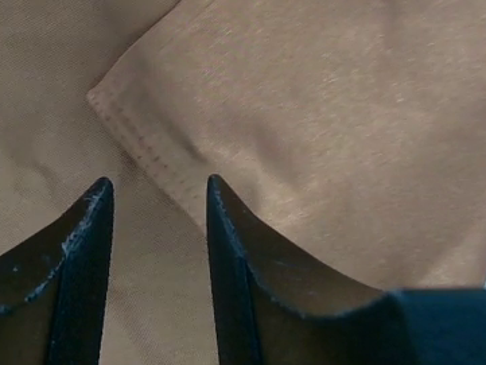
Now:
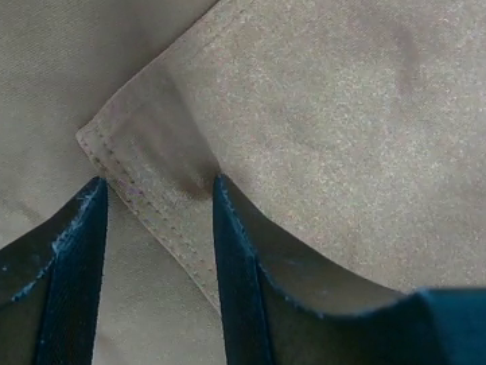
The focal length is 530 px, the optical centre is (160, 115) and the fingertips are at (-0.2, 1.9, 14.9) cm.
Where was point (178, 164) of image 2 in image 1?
[184, 118]
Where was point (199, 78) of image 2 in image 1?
[201, 38]
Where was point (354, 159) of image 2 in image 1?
[347, 112]
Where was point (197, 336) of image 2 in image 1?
[204, 285]
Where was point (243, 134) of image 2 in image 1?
[243, 90]
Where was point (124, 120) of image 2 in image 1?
[132, 79]
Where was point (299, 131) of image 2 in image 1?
[295, 86]
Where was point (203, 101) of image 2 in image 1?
[205, 60]
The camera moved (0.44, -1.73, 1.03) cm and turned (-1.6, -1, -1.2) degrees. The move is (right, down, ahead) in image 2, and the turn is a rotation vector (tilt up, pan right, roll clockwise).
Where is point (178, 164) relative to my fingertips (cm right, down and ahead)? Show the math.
Same point in image 1: (184, 118)
Lens distortion: small
Corrected for the turn = (184, 118) rotated by (1.6, 1, 1.2) degrees = (193, 104)
Shift in y = 104 - 164 = -60 px
Pixels from centre = 104 - 115 = -11 px
Depth = (focal length × move down - pixels from centre × move ahead) / shift = (530 × (-1.73) - (-11) × 1.03) / (-60) = (-916.9 - (-11.33)) / (-60) = -905.57 / (-60) = 15.1 cm
Right of the camera = (x - centre x) × depth / focal length = (178 - 160) × 15.1 / 530 = 0.5 cm
Down from the camera = (y - centre y) × depth / focal length = (164 - 115) × 15.1 / 530 = 1.4 cm
Offset = (right, down, depth) - fingertips = (0.5, 1.4, 15.1) - (-0.2, 1.9, 14.9) = (0.7, -0.5, 0.2) cm
Between the fingers? yes
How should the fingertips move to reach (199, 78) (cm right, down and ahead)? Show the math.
Same point in image 1: (201, 38)
Lens distortion: small
Corrected for the turn = (201, 38) rotated by (1.6, 1, 1.2) degrees = (212, 24)
Shift in y = 24 - 78 = -54 px
Pixels from centre = 24 - 115 = -91 px
Depth = (focal length × move down - pixels from centre × move ahead) / shift = (530 × (-1.73) - (-91) × 1.03) / (-54) = (-916.9 - (-93.73)) / (-54) = -823.17 / (-54) = 15.2 cm
Right of the camera = (x - centre x) × depth / focal length = (199 - 160) × 15.2 / 530 = 1.1 cm
Down from the camera = (y - centre y) × depth / focal length = (78 - 115) × 15.2 / 530 = -1.1 cm
Offset = (right, down, depth) - fingertips = (1.1, -1.1, 15.2) - (-0.2, 1.9, 14.9) = (1.3, -3.0, 0.3) cm
Between the fingers? no
